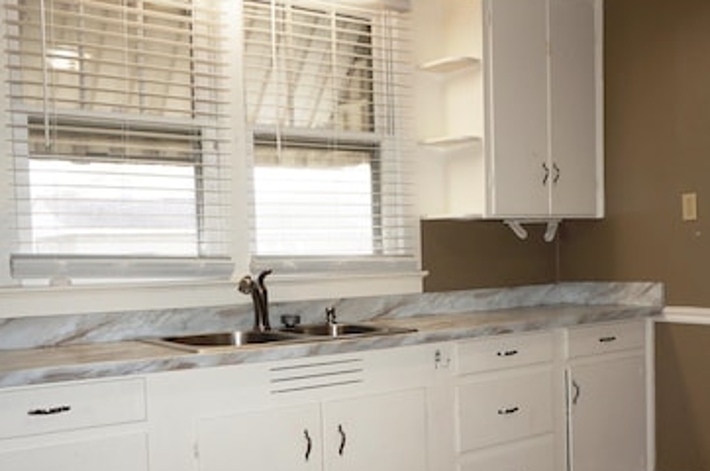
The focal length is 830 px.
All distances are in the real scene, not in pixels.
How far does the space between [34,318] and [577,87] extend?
2455 mm

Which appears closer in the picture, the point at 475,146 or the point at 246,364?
the point at 246,364

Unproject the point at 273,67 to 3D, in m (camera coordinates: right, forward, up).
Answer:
(-0.30, 3.23, 0.63)

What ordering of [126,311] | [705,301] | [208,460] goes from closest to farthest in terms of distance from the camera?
[208,460] → [126,311] → [705,301]

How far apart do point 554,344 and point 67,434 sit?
1834 millimetres

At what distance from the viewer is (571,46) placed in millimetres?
3723

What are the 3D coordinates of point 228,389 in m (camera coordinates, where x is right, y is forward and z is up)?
(-0.37, 2.46, -0.46)

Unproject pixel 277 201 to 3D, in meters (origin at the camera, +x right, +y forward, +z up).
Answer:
(-0.29, 3.23, 0.13)

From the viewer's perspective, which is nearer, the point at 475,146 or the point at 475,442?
the point at 475,442

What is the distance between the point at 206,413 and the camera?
2.43 m

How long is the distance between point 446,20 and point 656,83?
3.16 feet

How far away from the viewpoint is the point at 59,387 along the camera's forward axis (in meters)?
2.23

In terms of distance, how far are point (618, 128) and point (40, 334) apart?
8.44 feet

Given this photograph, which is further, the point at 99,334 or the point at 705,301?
the point at 705,301

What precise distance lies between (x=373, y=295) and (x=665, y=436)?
145cm

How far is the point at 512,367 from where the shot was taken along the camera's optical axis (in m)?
3.09

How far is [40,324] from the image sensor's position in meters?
2.72

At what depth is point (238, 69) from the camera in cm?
313

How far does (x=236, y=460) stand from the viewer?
2460 millimetres

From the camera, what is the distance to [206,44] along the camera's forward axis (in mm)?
3089

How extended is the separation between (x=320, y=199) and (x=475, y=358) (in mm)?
898

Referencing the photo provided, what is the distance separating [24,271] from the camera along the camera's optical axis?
272 centimetres

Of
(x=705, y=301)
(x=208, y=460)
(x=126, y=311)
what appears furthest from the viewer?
(x=705, y=301)
